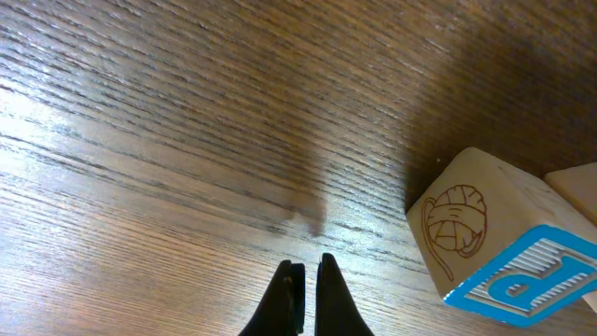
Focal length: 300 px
[INFO] closer: the spot at x=262, y=34 or the spot at x=200, y=301: the spot at x=262, y=34
[INFO] measured depth of the spot at x=251, y=203: 3.7 in
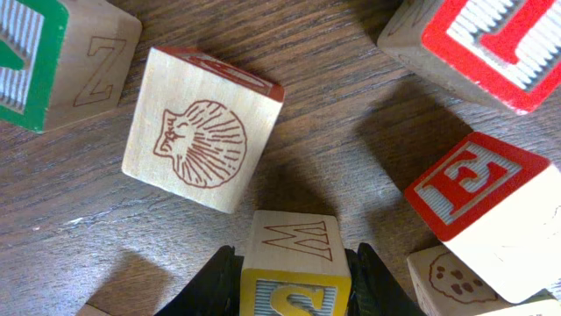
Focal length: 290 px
[INFO] closer: the spot at x=465, y=149 or the spot at x=82, y=257: the spot at x=465, y=149
[INFO] measured depth of the spot at x=405, y=175: 3.9 in
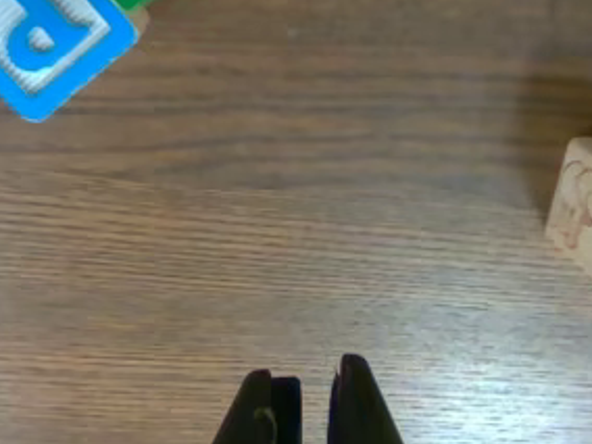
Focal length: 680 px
[INFO] closer: the spot at x=167, y=165 or the spot at x=107, y=11: the spot at x=107, y=11
[INFO] measured depth of the spot at x=142, y=146: 6.8 in
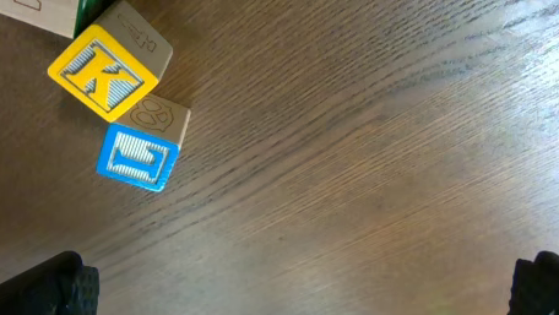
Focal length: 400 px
[INFO] closer: the spot at x=16, y=172 or the spot at x=4, y=70: the spot at x=4, y=70
[INFO] measured depth of the spot at x=169, y=228: 9.6 in
